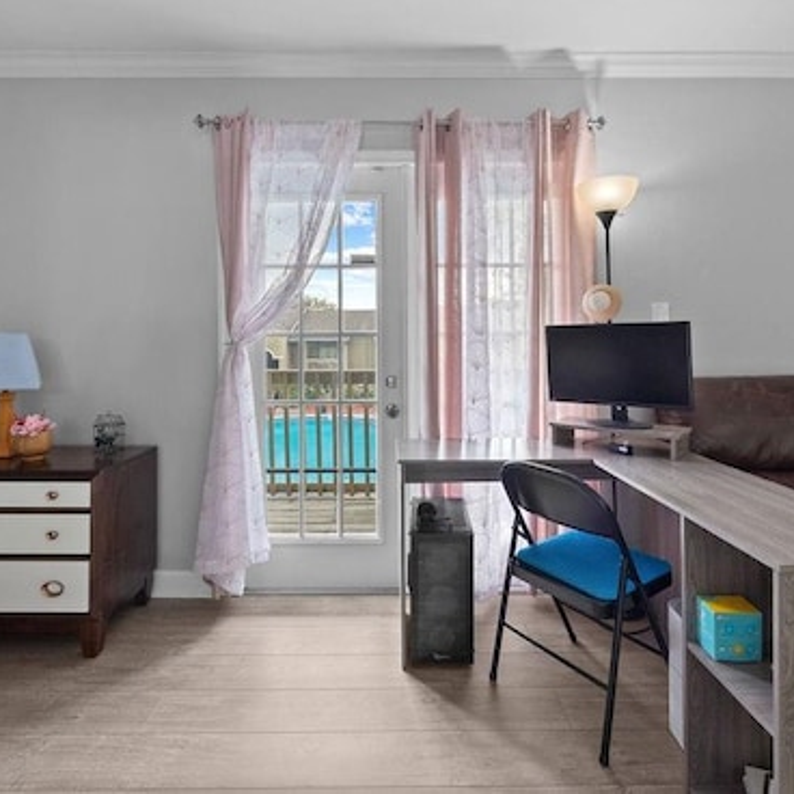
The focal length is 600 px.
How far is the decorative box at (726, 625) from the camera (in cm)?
151.2
